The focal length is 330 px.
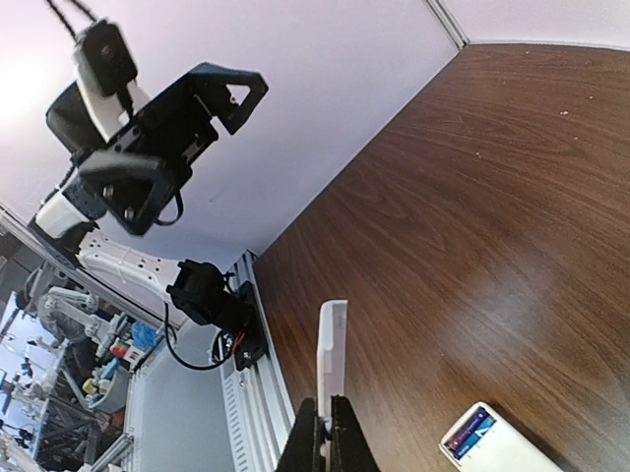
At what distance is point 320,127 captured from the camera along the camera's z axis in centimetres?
66.4

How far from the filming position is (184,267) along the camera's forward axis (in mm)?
499

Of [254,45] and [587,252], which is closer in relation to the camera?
[587,252]

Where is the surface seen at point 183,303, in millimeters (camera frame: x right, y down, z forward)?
(-209, 107, 478)

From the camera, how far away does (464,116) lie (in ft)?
1.614

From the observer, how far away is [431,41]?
65.5cm

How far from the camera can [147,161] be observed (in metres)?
0.168

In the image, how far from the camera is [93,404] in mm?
1448

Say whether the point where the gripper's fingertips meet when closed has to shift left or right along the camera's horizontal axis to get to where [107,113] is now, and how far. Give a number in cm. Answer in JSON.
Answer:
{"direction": "left", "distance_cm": 15.8}

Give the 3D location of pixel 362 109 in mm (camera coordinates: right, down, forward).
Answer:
(91, -263, 672)

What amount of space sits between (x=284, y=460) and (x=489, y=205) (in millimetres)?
375

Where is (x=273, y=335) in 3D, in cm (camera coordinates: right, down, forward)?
(-7.3, 16.0, 50.5)

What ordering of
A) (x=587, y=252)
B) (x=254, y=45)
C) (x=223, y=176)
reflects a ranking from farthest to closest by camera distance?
1. (x=223, y=176)
2. (x=254, y=45)
3. (x=587, y=252)

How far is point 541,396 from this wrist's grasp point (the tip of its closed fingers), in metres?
0.224

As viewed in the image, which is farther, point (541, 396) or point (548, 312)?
point (548, 312)

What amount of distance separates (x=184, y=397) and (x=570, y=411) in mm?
631

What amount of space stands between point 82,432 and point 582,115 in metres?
3.961

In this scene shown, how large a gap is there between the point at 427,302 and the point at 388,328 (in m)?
0.055

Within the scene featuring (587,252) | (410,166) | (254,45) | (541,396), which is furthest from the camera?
(254,45)

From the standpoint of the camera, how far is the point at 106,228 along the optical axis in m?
0.597

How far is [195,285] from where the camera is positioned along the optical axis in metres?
0.486

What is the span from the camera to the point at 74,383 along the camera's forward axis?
2495 millimetres

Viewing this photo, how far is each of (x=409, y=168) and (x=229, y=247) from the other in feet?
1.377

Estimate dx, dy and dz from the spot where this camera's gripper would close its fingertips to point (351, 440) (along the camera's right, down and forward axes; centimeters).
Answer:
(0.6, -0.7, -2.5)

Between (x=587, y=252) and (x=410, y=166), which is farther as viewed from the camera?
(x=410, y=166)

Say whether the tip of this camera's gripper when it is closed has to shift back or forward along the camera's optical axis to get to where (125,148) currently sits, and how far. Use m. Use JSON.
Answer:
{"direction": "forward", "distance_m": 0.119}

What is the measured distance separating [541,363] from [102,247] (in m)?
0.610
